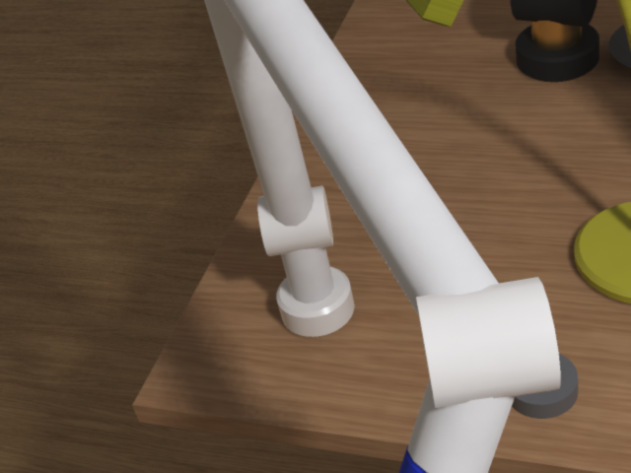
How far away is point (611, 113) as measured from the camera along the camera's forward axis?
1.25m

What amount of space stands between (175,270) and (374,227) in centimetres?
202.3

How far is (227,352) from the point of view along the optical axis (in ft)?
3.49

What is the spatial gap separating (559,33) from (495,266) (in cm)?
36.4

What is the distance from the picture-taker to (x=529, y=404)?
36.36 inches

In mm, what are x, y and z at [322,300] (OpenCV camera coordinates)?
(7, 63, 1044)

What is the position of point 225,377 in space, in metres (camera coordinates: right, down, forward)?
(-0.088, 0.138, 1.037)

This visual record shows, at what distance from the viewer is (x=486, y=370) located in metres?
0.51

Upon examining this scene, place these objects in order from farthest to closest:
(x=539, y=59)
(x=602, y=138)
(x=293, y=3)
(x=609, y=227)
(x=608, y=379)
(x=539, y=59) > (x=602, y=138) > (x=609, y=227) > (x=608, y=379) > (x=293, y=3)

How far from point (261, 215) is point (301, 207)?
0.04m

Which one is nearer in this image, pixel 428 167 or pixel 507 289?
pixel 507 289

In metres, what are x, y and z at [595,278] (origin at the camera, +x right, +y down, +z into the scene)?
(0.272, 0.041, 1.027)

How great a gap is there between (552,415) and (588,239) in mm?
217

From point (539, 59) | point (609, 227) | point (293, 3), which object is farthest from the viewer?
point (539, 59)

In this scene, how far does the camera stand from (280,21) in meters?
0.66

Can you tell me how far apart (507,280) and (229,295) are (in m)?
0.29

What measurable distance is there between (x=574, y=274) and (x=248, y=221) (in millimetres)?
374

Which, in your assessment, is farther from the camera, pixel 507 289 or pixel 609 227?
pixel 609 227

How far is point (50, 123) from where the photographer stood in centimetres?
318.3

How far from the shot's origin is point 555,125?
1.25 metres

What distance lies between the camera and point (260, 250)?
117.3 centimetres

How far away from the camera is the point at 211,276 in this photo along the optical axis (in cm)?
115.5

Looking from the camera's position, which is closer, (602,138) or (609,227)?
(609,227)
